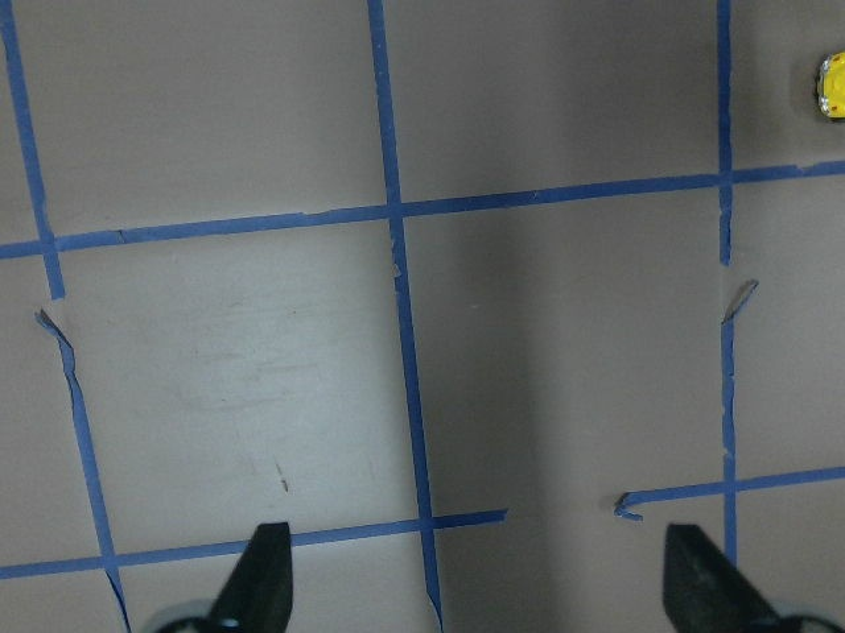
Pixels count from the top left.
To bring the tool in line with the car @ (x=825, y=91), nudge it right.
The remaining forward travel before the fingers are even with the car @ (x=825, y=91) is 0.290 metres.
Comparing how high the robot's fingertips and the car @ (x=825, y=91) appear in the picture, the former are lower.
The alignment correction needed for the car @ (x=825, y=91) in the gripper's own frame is 0.271 metres to the right and 0.189 metres up.
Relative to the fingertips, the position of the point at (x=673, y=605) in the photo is lower.
